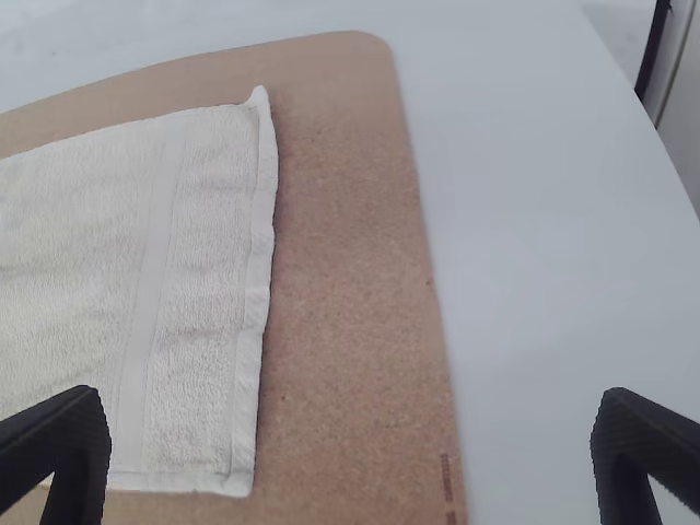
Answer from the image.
Need depth of the surface at <601, 443> from the camera. A rough figure will do.
0.10 metres
Which object has the greater depth, the surface at <34, 288> or the surface at <306, 62>?
the surface at <306, 62>
Please give distance of the surface at <16, 349> from the surface at <306, 62>. A rough figure will do.
0.29 metres
Depth estimate for the surface at <415, 241>, please. A rough figure will do.
0.34 metres
Depth to the surface at <257, 346>, please. A rough figure will do.
0.31 metres
At what distance from the camera does the surface at <16, 349> appear? A rough figure will do.
0.32 metres
How far back from the lens is the surface at <626, 212>? A rough figure will do.
0.34 metres
